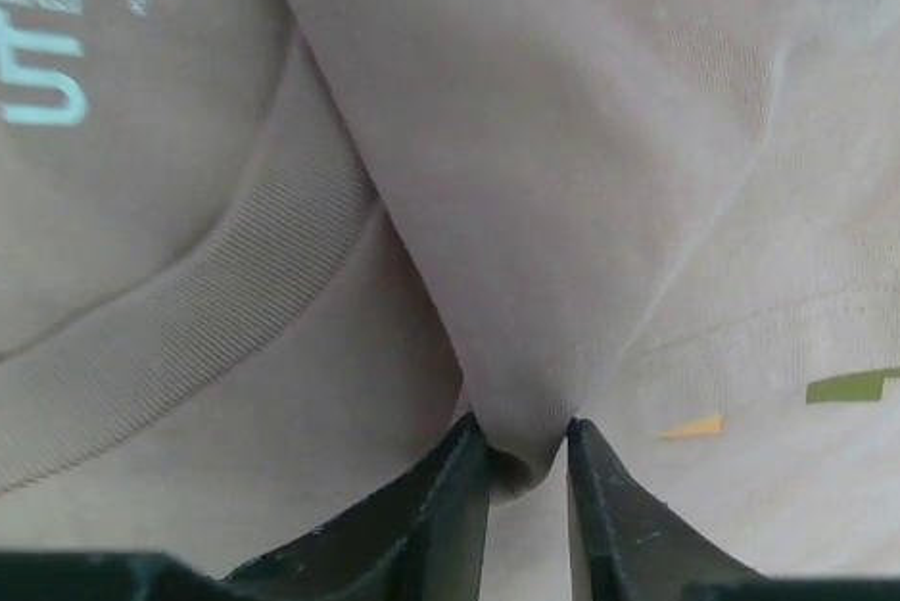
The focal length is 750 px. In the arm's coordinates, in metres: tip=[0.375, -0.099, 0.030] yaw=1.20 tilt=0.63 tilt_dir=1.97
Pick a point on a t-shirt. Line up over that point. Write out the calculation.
T-shirt: pixel (772, 175)
Spot straight below the gripper: (513, 415)
Offset right in the image ≈ 0.069 m
Offset up in the image ≈ 0.041 m
Image right, in the arm's axes = (cos(yaw), sin(yaw)) = (cos(1.20), sin(1.20)) = (0.362, 0.932)
Image up, in the arm's axes = (-sin(yaw), cos(yaw)) = (-0.932, 0.362)
Move = offset right × image right + offset up × image up = 0.069 × (0.362, 0.932) + 0.041 × (-0.932, 0.362) = (-0.013, 0.079) m
Target = tip + move = (0.375, -0.099) + (-0.013, 0.079) = (0.362, -0.020) m
Length of the move = √((-0.013)² + 0.079²) = 0.080 m
Lined up to begin with (within 0.02 m)? 0.080 ≥ 0.02, so no
